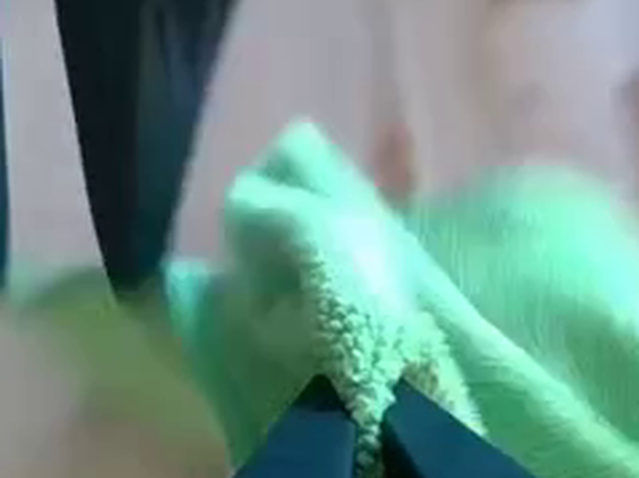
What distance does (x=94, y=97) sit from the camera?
0.139 m

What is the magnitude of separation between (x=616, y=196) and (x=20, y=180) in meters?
0.228

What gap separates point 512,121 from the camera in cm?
34.9

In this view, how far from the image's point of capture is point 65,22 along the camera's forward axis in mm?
138

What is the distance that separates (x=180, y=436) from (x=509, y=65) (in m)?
0.198

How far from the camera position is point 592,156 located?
13.50 inches

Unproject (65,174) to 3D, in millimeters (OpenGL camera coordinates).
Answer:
(-98, 25, -333)

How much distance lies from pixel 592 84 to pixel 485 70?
0.043 m

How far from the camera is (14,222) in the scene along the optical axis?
1.062 ft

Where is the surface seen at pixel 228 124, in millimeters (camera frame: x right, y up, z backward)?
(-36, 45, -344)

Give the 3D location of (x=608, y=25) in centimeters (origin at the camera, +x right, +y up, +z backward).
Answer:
(12.0, 8.9, -37.0)

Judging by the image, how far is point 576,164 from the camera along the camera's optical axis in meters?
0.341

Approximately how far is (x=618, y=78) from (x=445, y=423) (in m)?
0.302

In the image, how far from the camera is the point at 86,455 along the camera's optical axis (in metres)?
0.288

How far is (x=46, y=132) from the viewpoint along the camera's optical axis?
0.340 m

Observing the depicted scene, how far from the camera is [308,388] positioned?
10.2 cm
